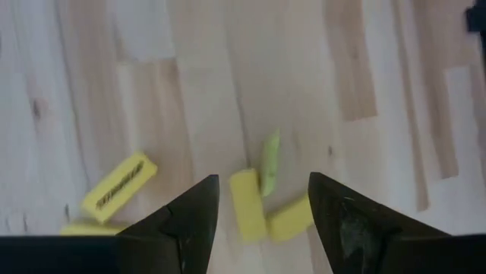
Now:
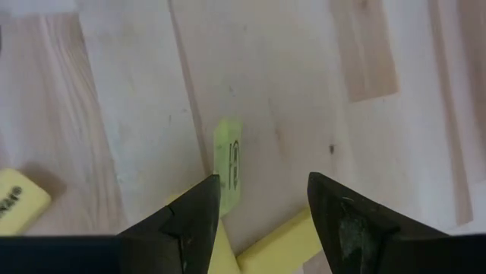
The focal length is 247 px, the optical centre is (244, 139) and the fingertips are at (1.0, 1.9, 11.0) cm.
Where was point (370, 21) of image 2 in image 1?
[360, 67]
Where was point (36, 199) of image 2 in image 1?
[150, 170]
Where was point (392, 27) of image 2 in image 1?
[375, 70]
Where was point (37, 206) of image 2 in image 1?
[150, 175]
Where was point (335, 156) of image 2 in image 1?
[332, 157]
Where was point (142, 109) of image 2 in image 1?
[210, 122]
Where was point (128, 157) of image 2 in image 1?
[201, 151]
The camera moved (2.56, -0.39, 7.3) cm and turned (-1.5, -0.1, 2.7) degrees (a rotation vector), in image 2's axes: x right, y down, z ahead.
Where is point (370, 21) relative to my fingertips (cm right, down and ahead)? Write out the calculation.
Same point in image 1: (360, 67)
Lens distortion: small
Corrected for the turn = (360, 67) rotated by (1.5, 0.1, -2.7) degrees = (358, 54)
Parallax in y = 54 - 21 = 33 px
Pixels from centre = 54 - 139 = -85 px
Depth = (focal length * move down - pixels from centre * move ahead) / parallax = (247 * (-0.39) - (-85) * 7.3) / 33 = (-96.33 - (-620.5)) / 33 = 524.17 / 33 = 15.9 cm
Right of the camera: about 8.3 cm
Down from the camera: about -7.7 cm
From the fingertips = (right, down, depth) - fingertips = (8.3, -7.7, 15.9) - (1.0, 1.9, 11.0) = (7.3, -9.6, 4.9) cm
If I closed now, would that point be between the fingertips? no
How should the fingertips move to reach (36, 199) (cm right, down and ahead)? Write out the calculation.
Same point in image 1: (150, 170)
Lens distortion: small
Corrected for the turn = (150, 170) rotated by (1.5, 0.1, -2.7) degrees = (152, 168)
Parallax in x = 152 - 36 = 116 px
Pixels from centre = 152 - 244 = -92 px
Depth = (focal length * move right - pixels from centre * move ahead) / parallax = (247 * 2.56 - (-92) * 7.3) / 116 = (632.32 - (-671.6)) / 116 = 1303.92 / 116 = 11.2 cm
Right of the camera: about -9.6 cm
Down from the camera: about 2.7 cm
From the fingertips = (right, down, depth) - fingertips = (-9.6, 2.7, 11.2) - (1.0, 1.9, 11.0) = (-10.6, 0.8, 0.2) cm
If I closed now, would that point be between the fingertips? no
